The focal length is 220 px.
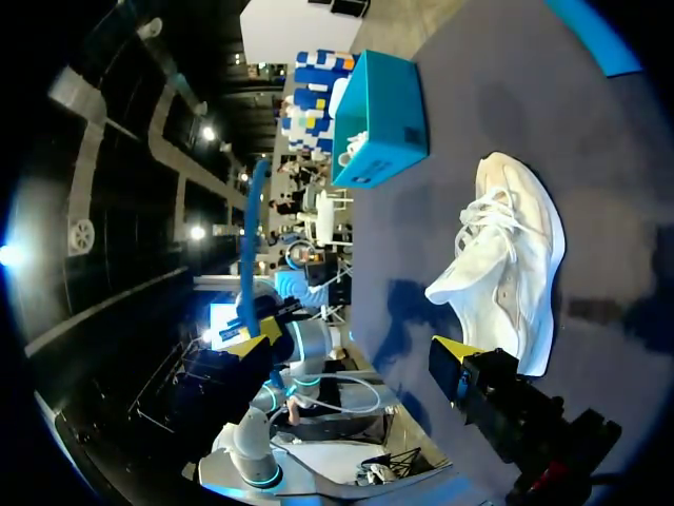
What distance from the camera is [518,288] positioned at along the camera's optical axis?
0.514 ft

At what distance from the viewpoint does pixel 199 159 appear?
4.945 meters

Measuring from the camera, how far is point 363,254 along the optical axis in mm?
849

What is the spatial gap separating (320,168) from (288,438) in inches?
220.22

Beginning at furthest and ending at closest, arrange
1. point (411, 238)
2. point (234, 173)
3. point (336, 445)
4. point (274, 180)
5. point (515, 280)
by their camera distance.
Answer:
1. point (234, 173)
2. point (274, 180)
3. point (336, 445)
4. point (411, 238)
5. point (515, 280)

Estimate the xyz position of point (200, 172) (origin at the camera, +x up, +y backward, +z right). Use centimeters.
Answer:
(259.2, -513.1, -450.4)

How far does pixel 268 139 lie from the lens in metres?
6.435

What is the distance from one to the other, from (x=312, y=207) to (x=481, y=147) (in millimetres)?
3658

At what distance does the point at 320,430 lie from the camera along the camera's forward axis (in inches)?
87.38

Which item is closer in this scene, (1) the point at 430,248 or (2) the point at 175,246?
(1) the point at 430,248

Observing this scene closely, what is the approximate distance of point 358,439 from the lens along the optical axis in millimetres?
2286

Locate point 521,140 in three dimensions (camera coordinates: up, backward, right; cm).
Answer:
(16.0, -20.1, 23.0)

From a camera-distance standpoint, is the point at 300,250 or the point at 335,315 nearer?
the point at 300,250

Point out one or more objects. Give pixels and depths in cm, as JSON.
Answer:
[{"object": "shoe", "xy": [507, 264], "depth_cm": 15.9}]

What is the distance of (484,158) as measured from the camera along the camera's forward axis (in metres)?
0.276

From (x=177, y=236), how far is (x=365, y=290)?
235.22 inches

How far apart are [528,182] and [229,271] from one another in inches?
285.21

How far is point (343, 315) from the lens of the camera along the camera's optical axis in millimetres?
4124
